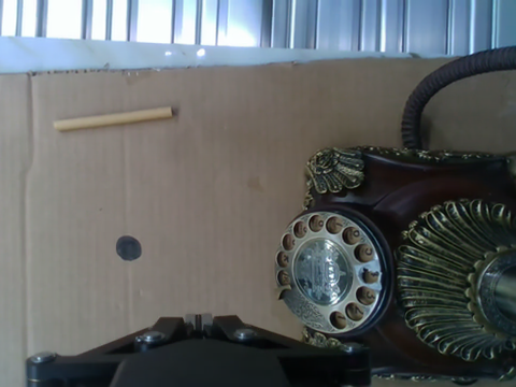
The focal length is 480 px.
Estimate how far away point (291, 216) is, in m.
0.418
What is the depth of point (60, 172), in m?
0.420
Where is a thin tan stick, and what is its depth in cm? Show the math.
Pixel: (113, 118)
Endpoints: (54, 126), (171, 112)
Size in pixels = √((171 - 54)² + (126 - 112)²) = 118 px
True size ≈ 10.1 cm
Distance from the camera = focal length × true size / size in pixels = 480 × 10.1 / 118 = 41.1 cm
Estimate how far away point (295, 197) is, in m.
0.419
